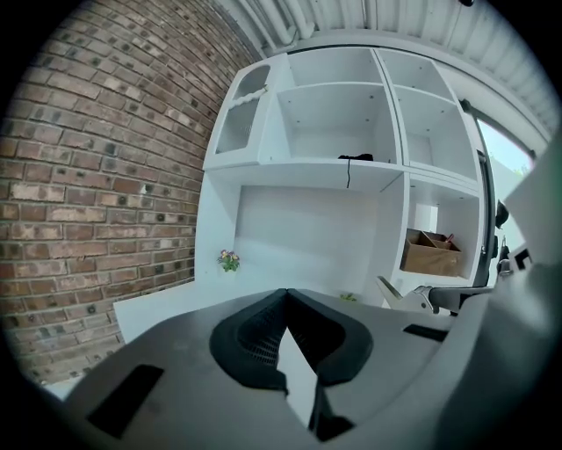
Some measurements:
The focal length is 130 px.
Is pixel (209,222) or pixel (390,243) the nearer one?

pixel (390,243)

Where along the depth axis is pixel (244,219), counting from the camera in inches? Round it.

32

Looking at this photo, what's the depth of pixel (375,199) in inches? Round it.

21

